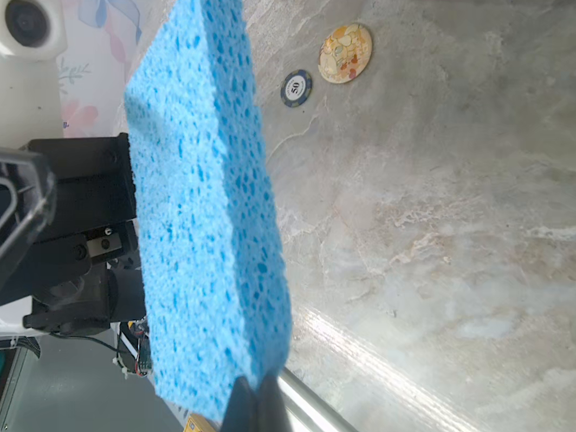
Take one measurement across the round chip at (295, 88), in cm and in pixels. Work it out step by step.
Real size: about 4.1 cm
Edges: (288, 106), (304, 70)
Apparent size = sqrt((304 - 288)^2 + (106 - 70)^2) = 39 px
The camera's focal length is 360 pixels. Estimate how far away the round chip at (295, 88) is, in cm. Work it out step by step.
Distance = focal length * real size / apparent size = 360 * 4.1 / 39 = 37.8 cm
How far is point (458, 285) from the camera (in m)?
0.28
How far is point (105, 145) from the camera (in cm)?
21.1
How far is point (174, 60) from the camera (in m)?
0.12
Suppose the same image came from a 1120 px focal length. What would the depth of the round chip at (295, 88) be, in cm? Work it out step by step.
Distance = focal length * real size / apparent size = 1120 * 4.1 / 39 = 117.7 cm
